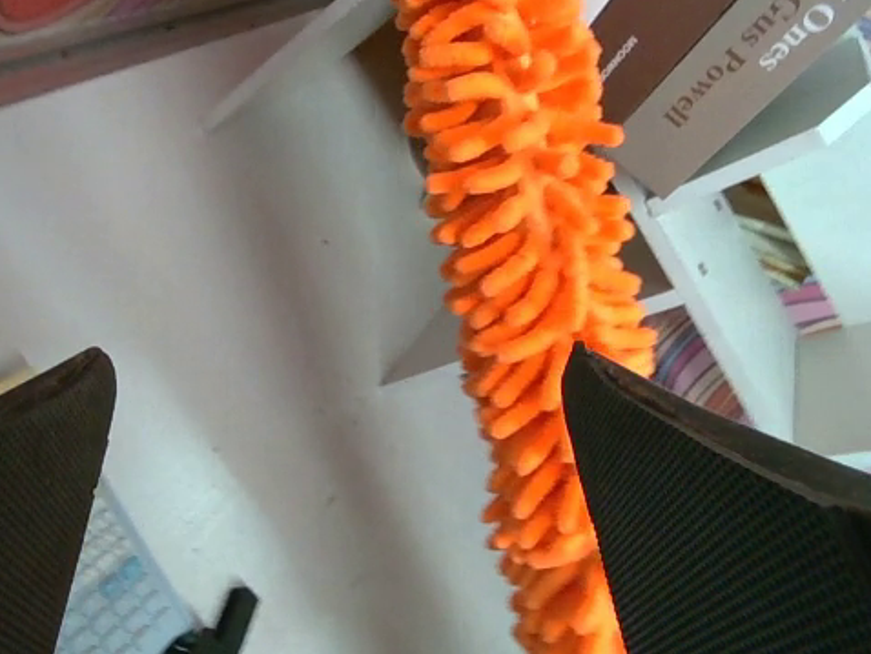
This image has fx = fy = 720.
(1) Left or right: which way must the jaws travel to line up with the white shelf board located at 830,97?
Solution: Right.
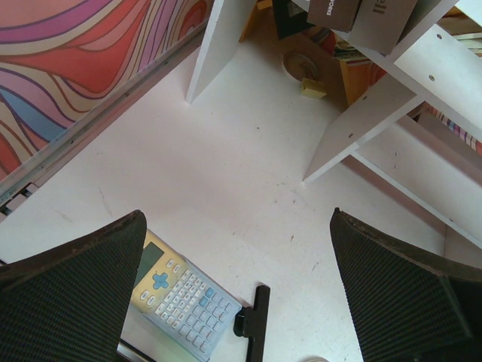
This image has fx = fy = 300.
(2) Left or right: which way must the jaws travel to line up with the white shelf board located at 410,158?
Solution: Right.
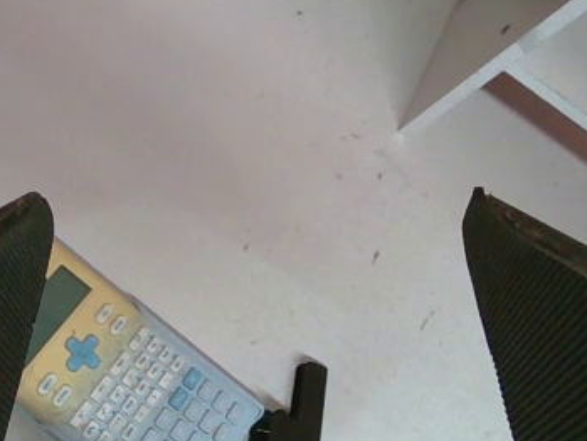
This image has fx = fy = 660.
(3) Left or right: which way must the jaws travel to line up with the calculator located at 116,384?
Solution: Left.
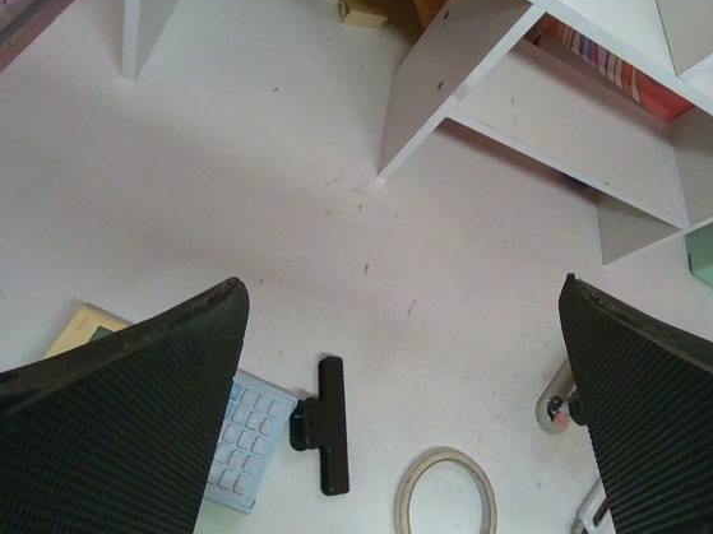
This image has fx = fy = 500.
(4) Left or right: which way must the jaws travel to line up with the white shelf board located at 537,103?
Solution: Right.
